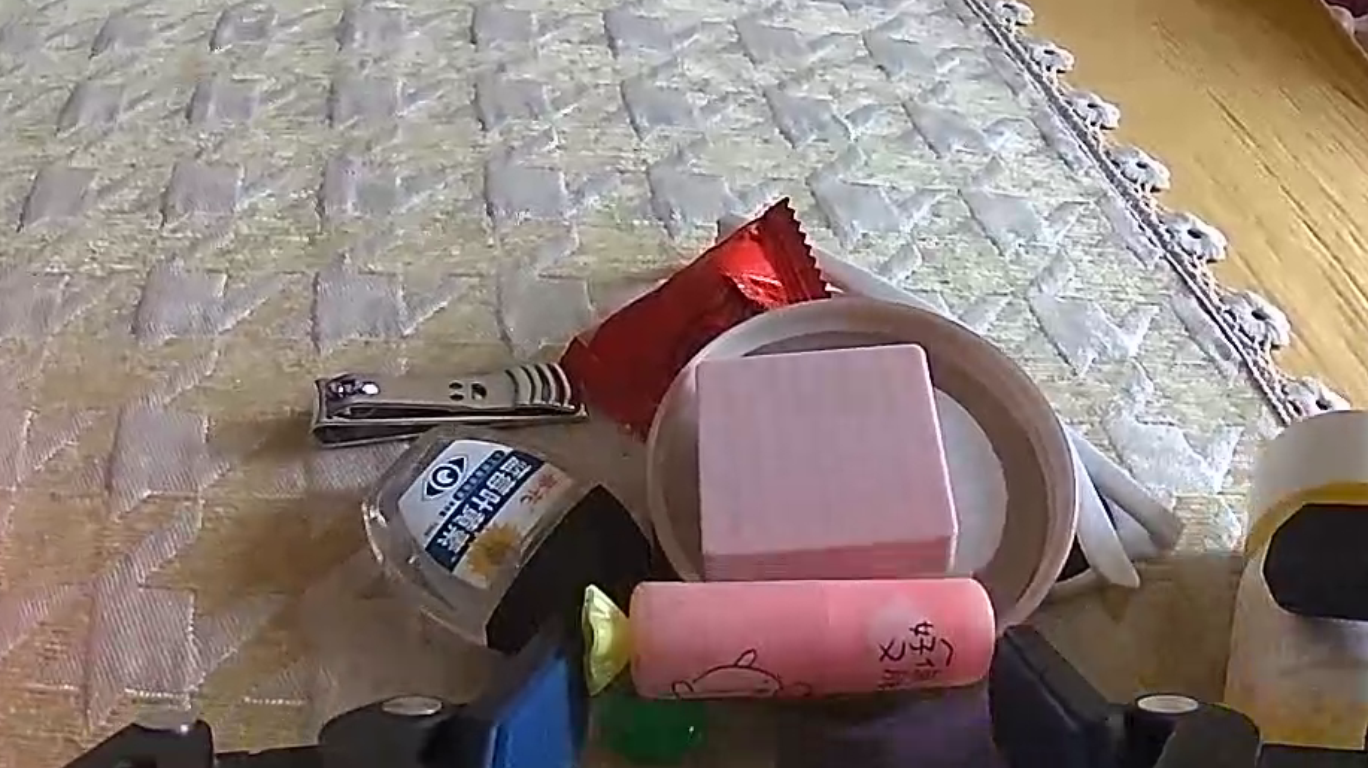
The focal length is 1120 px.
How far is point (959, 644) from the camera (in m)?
0.149
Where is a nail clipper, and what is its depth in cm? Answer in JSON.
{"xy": [445, 401], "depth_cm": 21.5}
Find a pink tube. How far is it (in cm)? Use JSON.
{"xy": [809, 640], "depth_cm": 14.7}
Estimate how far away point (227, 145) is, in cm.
27.3
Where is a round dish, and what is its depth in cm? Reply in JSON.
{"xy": [1027, 434], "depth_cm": 19.9}
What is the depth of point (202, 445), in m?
0.205
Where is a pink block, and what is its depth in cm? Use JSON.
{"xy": [821, 463], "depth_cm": 18.4}
